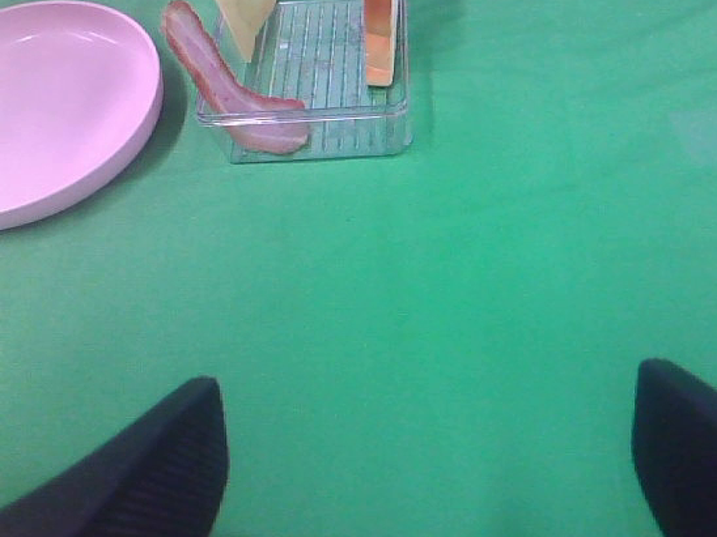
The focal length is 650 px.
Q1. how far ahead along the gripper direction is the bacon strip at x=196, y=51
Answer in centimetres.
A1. About 31.0 centimetres.

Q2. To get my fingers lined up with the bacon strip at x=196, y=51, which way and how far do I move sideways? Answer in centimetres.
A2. Left: 12.6 centimetres.

